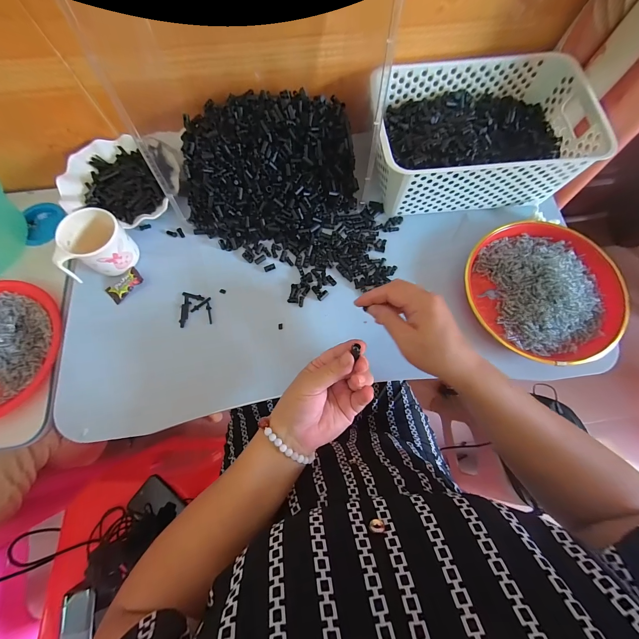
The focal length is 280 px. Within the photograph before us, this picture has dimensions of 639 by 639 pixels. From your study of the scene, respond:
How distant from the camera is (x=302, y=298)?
43.4 cm

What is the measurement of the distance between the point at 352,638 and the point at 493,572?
0.101m

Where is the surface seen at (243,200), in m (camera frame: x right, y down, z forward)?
(-0.121, -0.191, 0.451)

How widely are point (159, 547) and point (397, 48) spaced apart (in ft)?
2.230

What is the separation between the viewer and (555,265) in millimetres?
396

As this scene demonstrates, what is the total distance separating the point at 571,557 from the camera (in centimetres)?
19.7

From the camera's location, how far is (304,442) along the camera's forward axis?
0.946 feet

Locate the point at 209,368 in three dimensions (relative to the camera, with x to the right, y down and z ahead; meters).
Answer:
(-0.160, 0.071, 0.409)

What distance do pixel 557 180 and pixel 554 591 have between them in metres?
0.489

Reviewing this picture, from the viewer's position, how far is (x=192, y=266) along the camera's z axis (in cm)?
44.6

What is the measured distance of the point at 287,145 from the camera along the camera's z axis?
1.422 ft

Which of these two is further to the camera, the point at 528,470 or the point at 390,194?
the point at 390,194

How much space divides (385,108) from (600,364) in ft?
1.688

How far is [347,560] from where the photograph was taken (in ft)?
0.654

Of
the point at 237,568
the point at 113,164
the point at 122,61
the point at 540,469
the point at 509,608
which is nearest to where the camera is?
the point at 509,608

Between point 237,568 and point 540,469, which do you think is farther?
point 540,469

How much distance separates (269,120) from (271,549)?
50.9cm

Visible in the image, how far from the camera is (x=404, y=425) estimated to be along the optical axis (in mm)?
528

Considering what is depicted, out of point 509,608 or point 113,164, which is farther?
point 113,164

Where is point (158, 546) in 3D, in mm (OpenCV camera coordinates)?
(-151, 213, 264)

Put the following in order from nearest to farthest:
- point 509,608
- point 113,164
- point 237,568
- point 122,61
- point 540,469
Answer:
point 509,608
point 237,568
point 540,469
point 122,61
point 113,164

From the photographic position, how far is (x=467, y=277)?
0.420 meters

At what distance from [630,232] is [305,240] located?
67.09 inches
